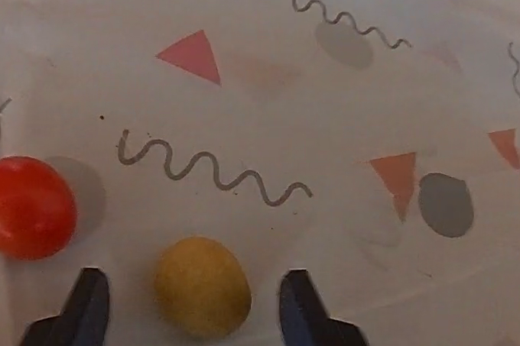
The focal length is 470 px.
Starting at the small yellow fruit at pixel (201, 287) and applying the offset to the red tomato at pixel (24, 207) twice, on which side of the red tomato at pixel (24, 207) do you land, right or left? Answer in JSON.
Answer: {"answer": "left"}
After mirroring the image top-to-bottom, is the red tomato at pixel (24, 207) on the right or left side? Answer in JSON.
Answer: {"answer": "left"}
